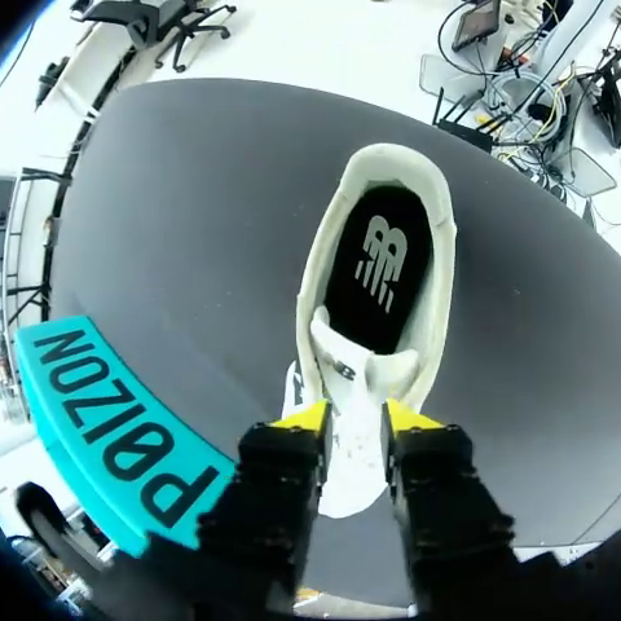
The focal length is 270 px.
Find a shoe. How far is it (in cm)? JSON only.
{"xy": [375, 294], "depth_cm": 18.0}
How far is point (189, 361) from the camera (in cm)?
25.5
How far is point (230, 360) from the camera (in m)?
0.246
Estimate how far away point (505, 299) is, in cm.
20.4
